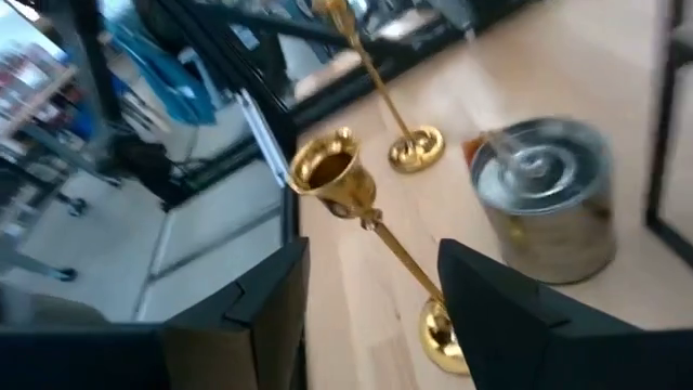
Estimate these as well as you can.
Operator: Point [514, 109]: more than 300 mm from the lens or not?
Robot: Yes
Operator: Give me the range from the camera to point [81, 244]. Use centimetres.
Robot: About 312.5 cm
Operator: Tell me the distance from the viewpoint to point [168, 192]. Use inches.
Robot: About 24.5 in
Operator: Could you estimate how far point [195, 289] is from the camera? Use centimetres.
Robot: About 184.1 cm
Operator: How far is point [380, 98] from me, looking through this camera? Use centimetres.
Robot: About 51.3 cm
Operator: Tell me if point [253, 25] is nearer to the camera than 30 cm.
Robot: No
